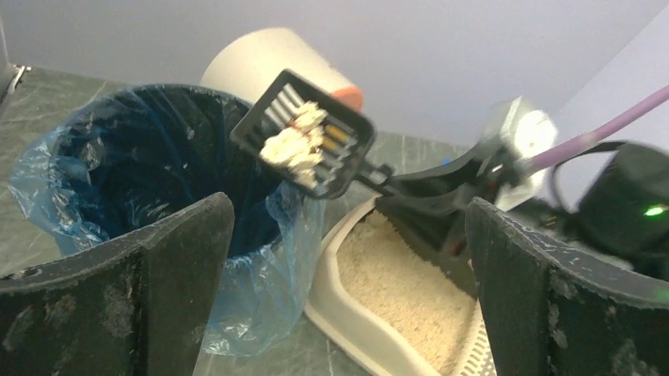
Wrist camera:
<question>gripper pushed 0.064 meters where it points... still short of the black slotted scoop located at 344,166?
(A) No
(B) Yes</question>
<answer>(B)</answer>
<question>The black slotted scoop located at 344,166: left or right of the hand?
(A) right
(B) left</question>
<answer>(B)</answer>
